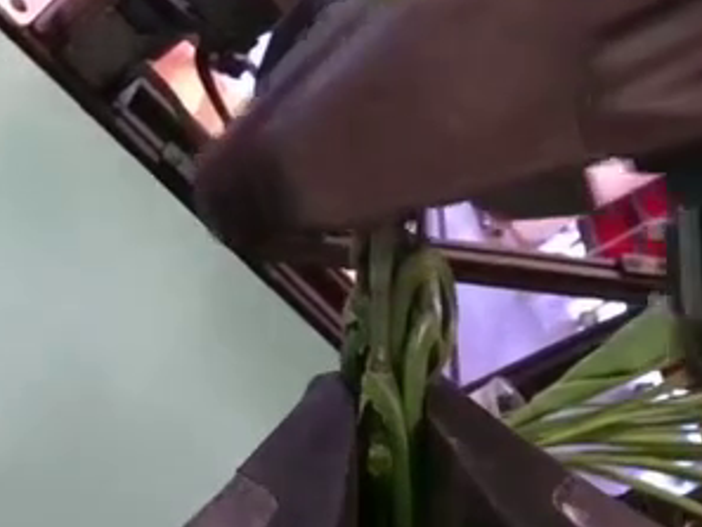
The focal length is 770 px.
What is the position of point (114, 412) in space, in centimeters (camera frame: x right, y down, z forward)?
(-10.8, 6.8, 34.2)

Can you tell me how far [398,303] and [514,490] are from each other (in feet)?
0.11

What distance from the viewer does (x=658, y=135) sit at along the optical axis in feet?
0.29

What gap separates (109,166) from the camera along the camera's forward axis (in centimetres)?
41.5

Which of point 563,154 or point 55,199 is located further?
point 55,199

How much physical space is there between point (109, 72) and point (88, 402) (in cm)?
18.5

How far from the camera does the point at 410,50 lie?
88 millimetres

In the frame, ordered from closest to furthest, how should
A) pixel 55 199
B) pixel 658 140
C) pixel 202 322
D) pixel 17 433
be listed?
pixel 658 140 → pixel 17 433 → pixel 55 199 → pixel 202 322

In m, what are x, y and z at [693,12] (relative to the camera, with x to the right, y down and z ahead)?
(0.038, -0.028, 0.087)

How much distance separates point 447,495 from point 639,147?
4.5 cm

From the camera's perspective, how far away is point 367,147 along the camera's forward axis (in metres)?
0.09

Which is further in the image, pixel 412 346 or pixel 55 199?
pixel 55 199

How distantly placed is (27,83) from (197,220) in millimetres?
123

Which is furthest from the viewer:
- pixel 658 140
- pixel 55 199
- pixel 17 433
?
pixel 55 199

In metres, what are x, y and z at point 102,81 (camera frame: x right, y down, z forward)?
(-0.137, -0.100, 0.416)

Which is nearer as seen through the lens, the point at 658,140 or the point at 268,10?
the point at 658,140

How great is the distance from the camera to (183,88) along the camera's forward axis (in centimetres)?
45.7

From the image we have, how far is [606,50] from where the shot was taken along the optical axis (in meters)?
0.09

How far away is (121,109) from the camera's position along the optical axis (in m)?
0.42

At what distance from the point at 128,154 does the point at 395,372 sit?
0.37m

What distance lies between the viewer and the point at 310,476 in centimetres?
7.4

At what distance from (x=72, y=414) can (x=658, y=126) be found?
292 millimetres

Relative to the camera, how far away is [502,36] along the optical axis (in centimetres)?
8.7
